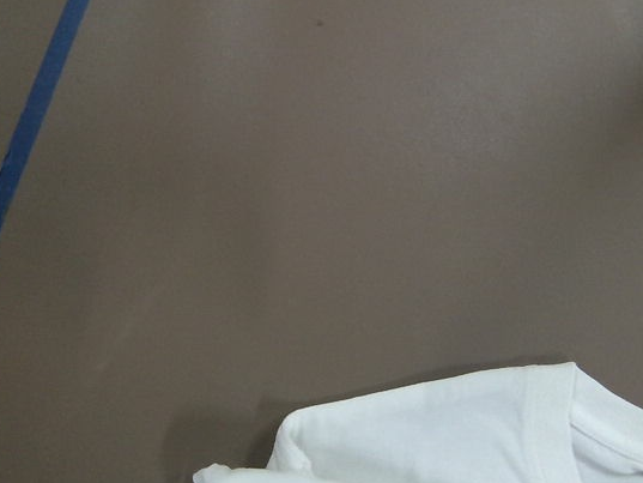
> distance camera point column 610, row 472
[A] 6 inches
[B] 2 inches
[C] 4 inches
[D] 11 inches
D
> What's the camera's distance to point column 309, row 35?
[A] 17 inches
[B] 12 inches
B
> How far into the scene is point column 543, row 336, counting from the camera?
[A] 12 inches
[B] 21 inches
A
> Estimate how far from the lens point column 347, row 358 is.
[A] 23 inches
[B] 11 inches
B
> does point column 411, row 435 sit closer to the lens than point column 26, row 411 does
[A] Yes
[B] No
B
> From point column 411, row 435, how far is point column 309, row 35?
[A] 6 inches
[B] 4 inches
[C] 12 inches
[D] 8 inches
D
